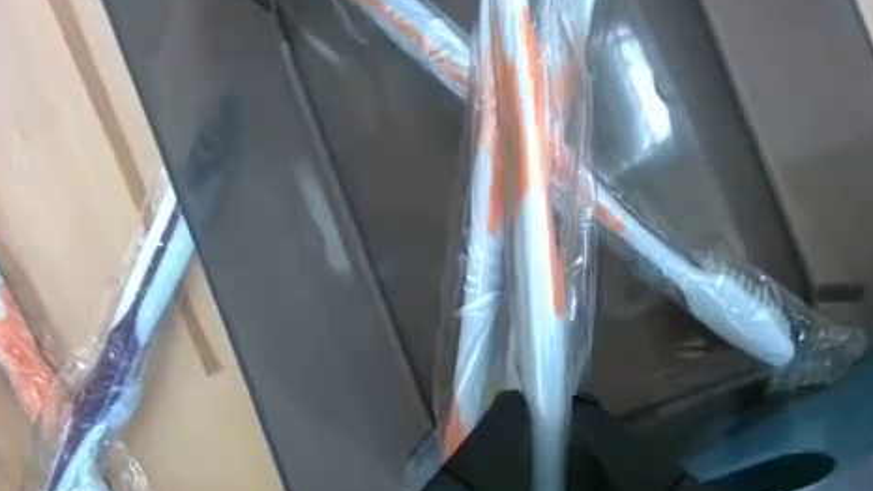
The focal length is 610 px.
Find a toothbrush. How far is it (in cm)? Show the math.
Pixel: (103, 405)
Endpoints: (70, 408), (118, 429)
Size in the image = sqrt((118 - 70)**2 + (429 - 408)**2) = 52 px
Physical size ~ 1.7 cm
Distance = focal length * physical size / size in the image = 610 * 1.7 / 52 = 19.9 cm
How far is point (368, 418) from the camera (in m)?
0.191
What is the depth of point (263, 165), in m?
0.192
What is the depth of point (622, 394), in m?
0.180
